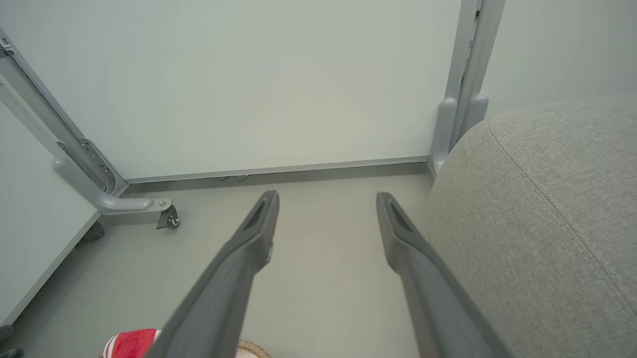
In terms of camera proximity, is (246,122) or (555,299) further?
(246,122)

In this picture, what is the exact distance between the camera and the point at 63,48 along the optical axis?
50.5cm

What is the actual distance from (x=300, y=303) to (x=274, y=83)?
46.8 cm

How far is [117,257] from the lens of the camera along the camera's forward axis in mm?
639

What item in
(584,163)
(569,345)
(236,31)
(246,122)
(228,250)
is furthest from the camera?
(246,122)

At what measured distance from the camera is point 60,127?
60.7 centimetres

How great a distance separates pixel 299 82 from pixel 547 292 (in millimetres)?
515

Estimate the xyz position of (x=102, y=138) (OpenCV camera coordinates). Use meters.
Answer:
(-0.601, -0.112, 0.663)

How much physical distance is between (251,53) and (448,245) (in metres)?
0.501

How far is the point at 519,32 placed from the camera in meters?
0.449

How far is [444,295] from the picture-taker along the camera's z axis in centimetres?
6.2

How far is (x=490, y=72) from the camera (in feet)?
1.651

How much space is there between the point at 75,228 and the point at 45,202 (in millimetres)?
97

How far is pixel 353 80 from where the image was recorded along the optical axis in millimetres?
528

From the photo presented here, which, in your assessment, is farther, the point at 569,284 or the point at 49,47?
the point at 49,47

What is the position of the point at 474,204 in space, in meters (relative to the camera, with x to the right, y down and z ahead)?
(0.176, 0.029, 0.271)

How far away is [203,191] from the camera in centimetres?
79.1
